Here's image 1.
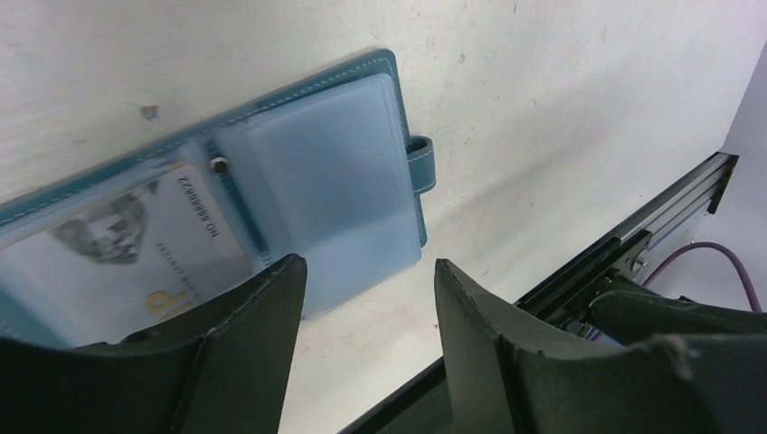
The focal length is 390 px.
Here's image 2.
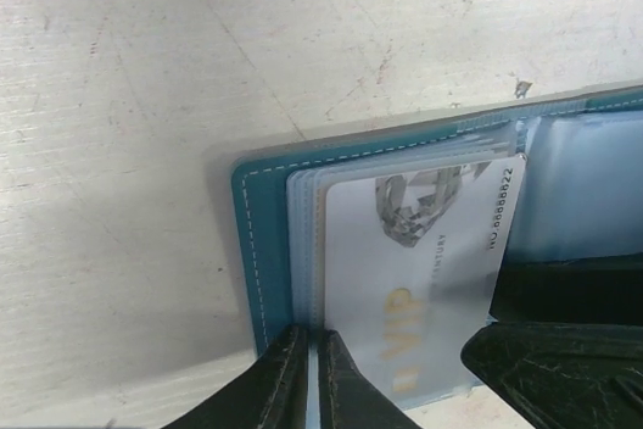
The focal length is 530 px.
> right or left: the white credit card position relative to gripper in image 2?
right
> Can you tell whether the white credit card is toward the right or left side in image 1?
left
